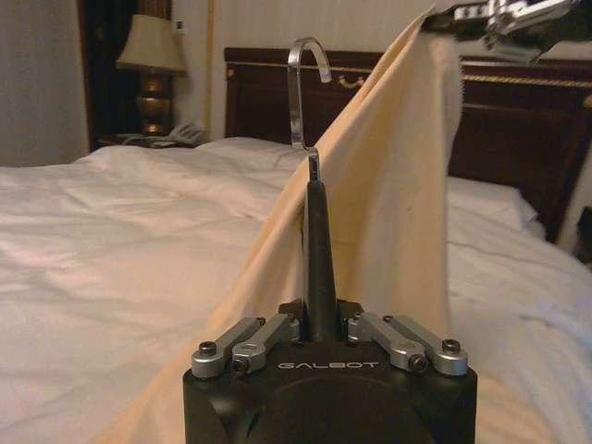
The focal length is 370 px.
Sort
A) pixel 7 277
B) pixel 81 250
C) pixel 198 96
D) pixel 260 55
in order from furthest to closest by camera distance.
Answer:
pixel 198 96
pixel 260 55
pixel 81 250
pixel 7 277

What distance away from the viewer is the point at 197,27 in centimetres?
243.5

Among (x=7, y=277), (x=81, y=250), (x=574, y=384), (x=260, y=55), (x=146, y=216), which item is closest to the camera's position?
(x=574, y=384)

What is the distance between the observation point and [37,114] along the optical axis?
120.99 inches

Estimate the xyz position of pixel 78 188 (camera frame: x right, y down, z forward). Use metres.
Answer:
(-0.702, -0.123, 1.157)

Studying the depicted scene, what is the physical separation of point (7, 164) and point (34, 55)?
913mm

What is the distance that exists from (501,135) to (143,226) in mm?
1518

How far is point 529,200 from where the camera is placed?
160.7 centimetres

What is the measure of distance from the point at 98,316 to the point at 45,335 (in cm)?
7.4

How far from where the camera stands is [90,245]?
75.7 cm

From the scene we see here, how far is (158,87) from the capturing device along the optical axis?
8.069 ft

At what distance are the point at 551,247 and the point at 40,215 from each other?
1307 millimetres

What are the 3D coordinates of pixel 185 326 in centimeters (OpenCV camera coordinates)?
(-17.5, 15.5, 56.6)

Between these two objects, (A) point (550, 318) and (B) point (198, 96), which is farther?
(B) point (198, 96)

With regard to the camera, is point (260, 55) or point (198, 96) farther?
point (198, 96)

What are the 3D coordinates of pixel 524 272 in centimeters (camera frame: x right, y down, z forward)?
(48.6, 9.8, 77.6)

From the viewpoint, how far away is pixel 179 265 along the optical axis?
72.9cm

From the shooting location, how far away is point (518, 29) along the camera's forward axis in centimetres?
30.2

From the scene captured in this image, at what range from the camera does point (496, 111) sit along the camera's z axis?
1593mm

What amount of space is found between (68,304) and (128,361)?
0.537 ft

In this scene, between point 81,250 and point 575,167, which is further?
point 575,167

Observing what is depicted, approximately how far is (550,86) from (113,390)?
1796 millimetres

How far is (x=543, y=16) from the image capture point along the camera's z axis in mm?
294
